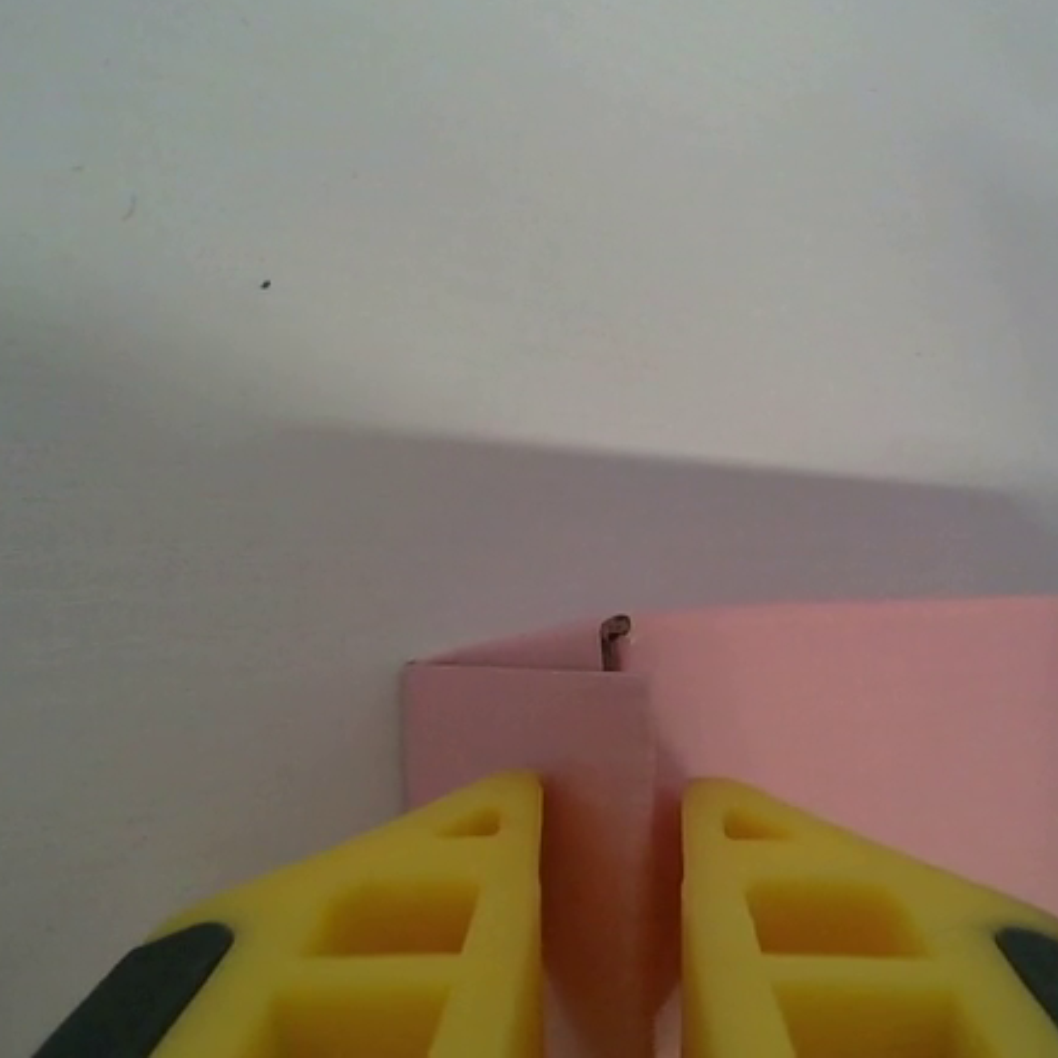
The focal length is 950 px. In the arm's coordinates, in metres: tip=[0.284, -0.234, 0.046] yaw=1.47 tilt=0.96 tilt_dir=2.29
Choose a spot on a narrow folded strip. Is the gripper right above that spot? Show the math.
Narrow folded strip: pixel (576, 745)
Where the gripper would land: (438, 792)
Offset right in the image ≈ -0.006 m, after correcting for the viewing angle (in raw pixels, the point is right of the landing spot)
Offset up in the image ≈ 0.008 m
Image right, in the arm's axes = (cos(yaw), sin(yaw)) = (cos(1.47), sin(1.47)) = (0.101, 0.995)
Image up, in the arm's axes = (-sin(yaw), cos(yaw)) = (-0.995, 0.101)
Move = offset right × image right + offset up × image up = -0.006 × (0.101, 0.995) + 0.008 × (-0.995, 0.101) = (-0.009, -0.005) m
New position = tip + move = (0.284, -0.234) + (-0.009, -0.005) = (0.275, -0.239) m
Length of the move = √((-0.009)² + (-0.005)²) = 0.010 m
Lined up (within 0.02 m)? 0.010 < 0.02, so yes
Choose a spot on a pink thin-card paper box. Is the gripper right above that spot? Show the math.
Pink thin-card paper box: pixel (936, 795)
Where the gripper would land: (438, 792)
Offset right in the image ≈ 0.051 m
Offset up in the image ≈ -0.001 m
Image right, in the arm's axes = (cos(yaw), sin(yaw)) = (cos(1.47), sin(1.47)) = (0.101, 0.995)
Image up, in the arm's axes = (-sin(yaw), cos(yaw)) = (-0.995, 0.101)
Move = offset right × image right + offset up × image up = 0.051 × (0.101, 0.995) + (-0.001) × (-0.995, 0.101) = (0.006, 0.051) m
New position = tip + move = (0.284, -0.234) + (0.006, 0.051) = (0.290, -0.183) m
Length of the move = √(0.006² + 0.051²) = 0.051 m
Lined up (within 0.02 m)? 0.051 ≥ 0.02, so no
